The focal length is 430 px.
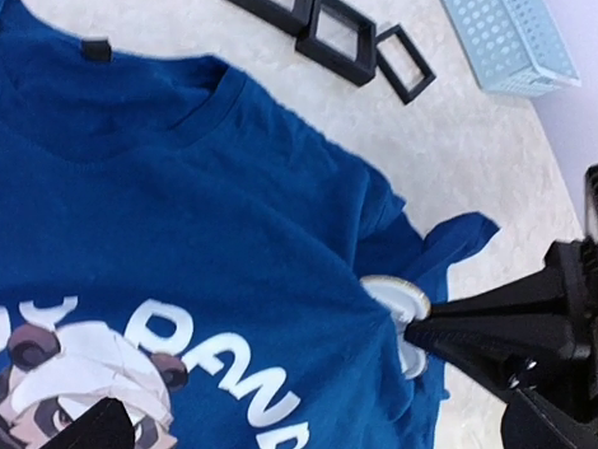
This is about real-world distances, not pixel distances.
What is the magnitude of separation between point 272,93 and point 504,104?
0.37 meters

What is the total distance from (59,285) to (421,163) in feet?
1.02

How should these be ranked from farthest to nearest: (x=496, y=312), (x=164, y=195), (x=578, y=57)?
(x=578, y=57) > (x=164, y=195) > (x=496, y=312)

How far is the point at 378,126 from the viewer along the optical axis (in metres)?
0.36

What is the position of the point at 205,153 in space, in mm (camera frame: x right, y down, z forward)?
(-53, -40, 245)

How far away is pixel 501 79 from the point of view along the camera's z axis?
46.9 centimetres

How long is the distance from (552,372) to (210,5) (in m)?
0.32

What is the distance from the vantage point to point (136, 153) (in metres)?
0.22

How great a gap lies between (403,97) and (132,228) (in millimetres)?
281

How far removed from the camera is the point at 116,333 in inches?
7.45

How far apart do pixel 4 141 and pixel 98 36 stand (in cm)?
9.7

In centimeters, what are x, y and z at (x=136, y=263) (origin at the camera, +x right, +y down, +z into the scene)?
(-7.9, 2.0, 20.7)

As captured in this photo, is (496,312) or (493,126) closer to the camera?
(496,312)

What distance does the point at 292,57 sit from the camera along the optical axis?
12.85 inches

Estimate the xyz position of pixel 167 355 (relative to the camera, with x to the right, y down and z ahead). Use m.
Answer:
(-0.062, 0.062, 0.199)

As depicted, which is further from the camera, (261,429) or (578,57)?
(578,57)

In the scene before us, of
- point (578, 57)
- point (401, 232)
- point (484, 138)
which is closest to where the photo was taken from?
point (401, 232)

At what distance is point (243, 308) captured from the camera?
0.23 m

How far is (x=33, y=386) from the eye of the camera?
16.8 centimetres

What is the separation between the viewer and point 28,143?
0.19 metres

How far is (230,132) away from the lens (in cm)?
25.9

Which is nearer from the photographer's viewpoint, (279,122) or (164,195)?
(164,195)

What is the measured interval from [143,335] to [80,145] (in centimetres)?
10.0
